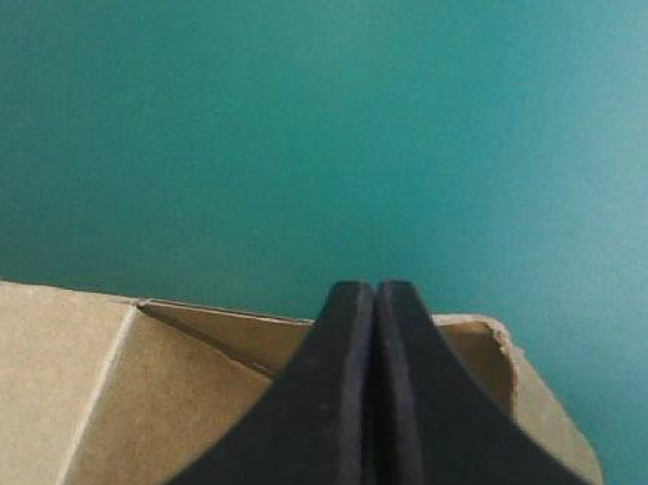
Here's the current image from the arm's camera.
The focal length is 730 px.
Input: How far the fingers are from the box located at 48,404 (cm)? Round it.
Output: 13 centimetres.
